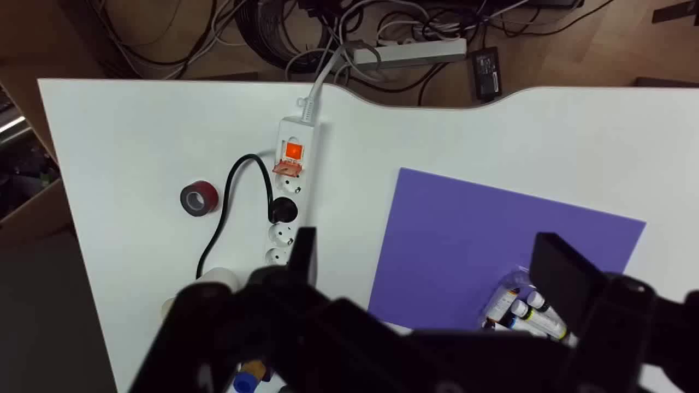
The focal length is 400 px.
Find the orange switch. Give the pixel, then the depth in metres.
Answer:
[294,150], 0.542 metres

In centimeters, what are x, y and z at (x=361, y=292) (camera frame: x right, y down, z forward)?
(1.5, 15.0, 63.8)

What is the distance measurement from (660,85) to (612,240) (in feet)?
2.605

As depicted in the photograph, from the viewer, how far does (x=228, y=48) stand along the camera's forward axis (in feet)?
4.192

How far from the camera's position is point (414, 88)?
1.216 m

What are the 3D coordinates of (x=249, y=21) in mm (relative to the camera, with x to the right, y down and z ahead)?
(-315, -546, 1233)

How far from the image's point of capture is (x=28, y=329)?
48.53 inches

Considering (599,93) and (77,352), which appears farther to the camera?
(77,352)

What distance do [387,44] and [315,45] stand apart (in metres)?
0.224

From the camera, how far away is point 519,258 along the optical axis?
1.858 ft

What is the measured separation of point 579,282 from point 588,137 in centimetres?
44.4

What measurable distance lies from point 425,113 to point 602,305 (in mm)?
453

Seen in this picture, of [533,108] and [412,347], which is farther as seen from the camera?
[533,108]

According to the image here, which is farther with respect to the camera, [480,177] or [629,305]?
[480,177]

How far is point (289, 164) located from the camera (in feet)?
1.798

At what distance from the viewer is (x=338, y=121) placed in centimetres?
55.3

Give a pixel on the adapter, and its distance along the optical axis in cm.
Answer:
(305, 180), 55.3 cm

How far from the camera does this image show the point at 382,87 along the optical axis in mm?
1228

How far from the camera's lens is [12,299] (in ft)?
4.022
